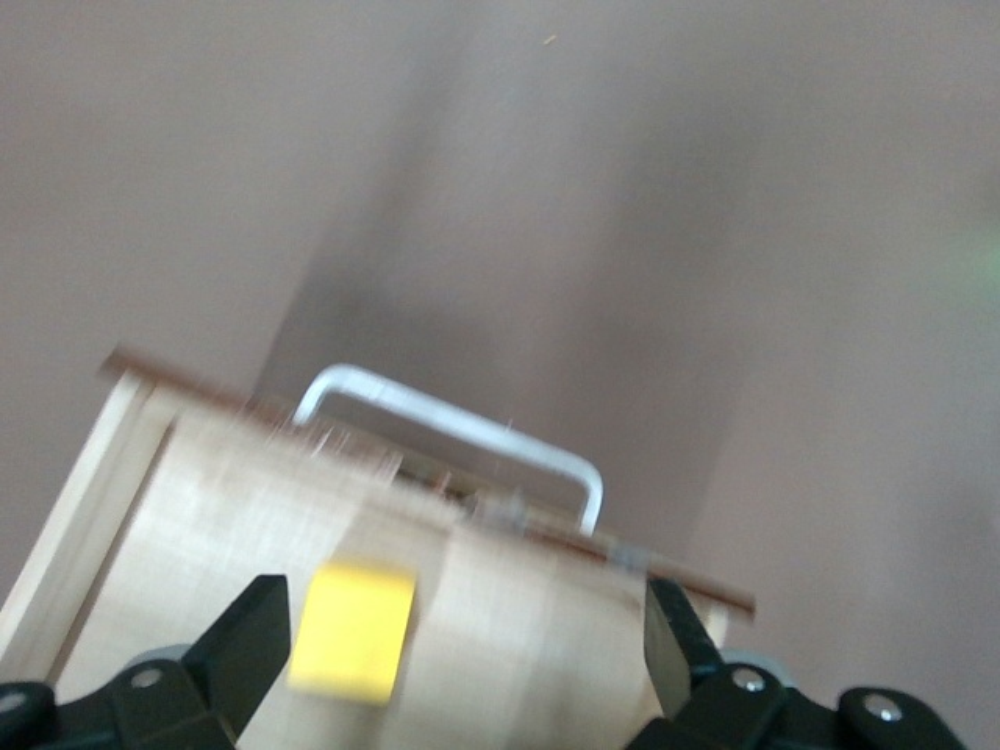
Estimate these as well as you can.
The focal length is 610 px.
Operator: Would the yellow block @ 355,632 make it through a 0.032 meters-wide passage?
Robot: No
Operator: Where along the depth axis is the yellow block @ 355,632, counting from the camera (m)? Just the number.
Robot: 0.281
